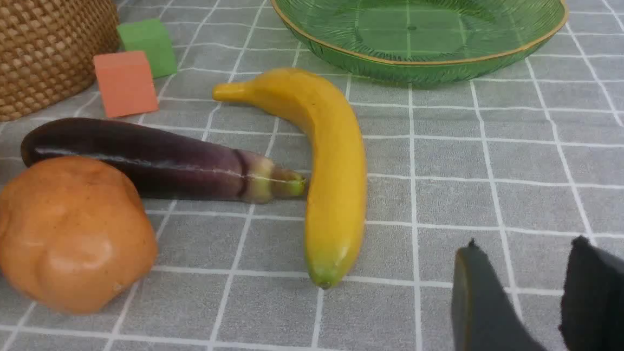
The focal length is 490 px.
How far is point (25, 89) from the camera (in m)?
0.365
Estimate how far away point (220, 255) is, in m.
0.271
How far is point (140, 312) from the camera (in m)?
0.247
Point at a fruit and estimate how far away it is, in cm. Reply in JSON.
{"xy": [179, 167], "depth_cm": 28.0}
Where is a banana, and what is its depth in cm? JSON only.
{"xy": [294, 94], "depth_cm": 32.6}
